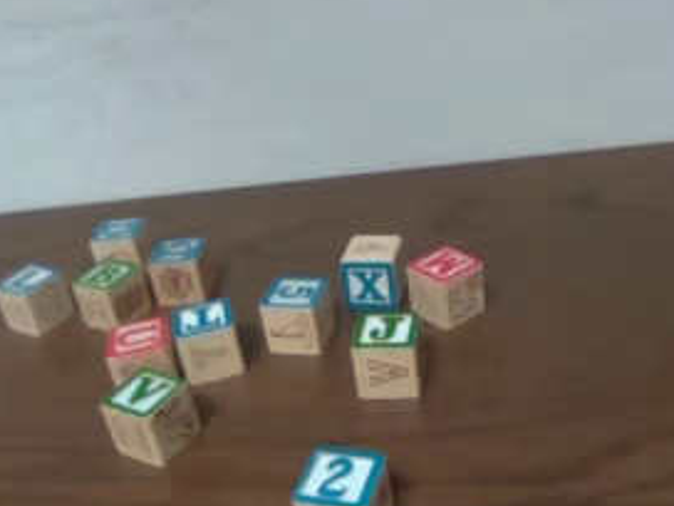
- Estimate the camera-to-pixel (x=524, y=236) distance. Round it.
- 50 centimetres.
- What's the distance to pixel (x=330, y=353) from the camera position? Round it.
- 42 centimetres.
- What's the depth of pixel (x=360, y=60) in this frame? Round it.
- 58 centimetres.
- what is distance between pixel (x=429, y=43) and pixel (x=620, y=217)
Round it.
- 18 centimetres.
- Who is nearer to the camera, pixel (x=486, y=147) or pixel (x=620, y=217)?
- Pixel (x=620, y=217).
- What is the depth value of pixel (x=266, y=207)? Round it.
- 60 centimetres.
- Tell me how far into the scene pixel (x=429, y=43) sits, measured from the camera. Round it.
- 57 centimetres.
